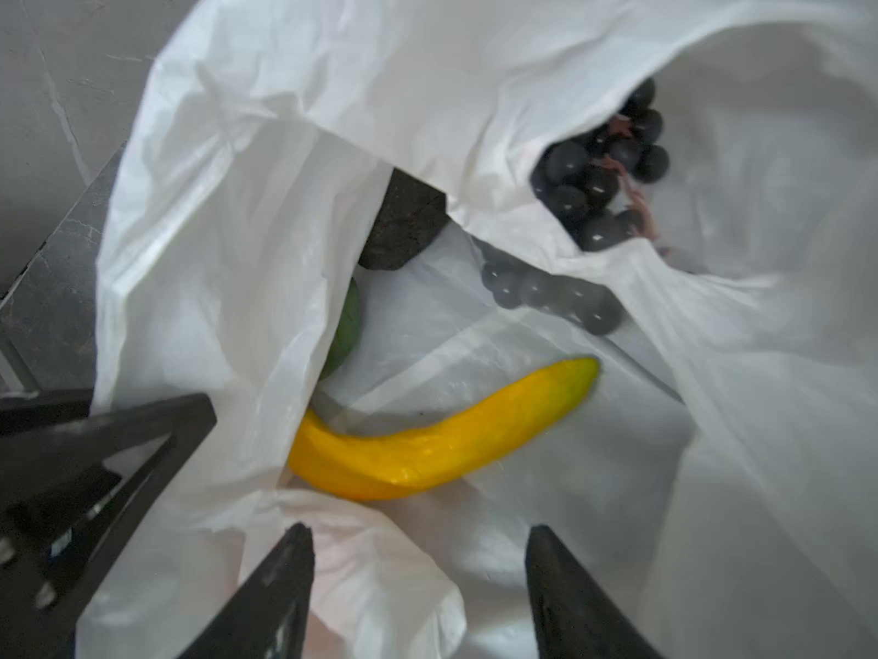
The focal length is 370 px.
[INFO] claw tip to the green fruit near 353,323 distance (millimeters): 145
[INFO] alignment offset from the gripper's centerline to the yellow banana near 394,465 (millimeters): 12 left; 51 down
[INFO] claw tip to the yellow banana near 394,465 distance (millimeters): 90
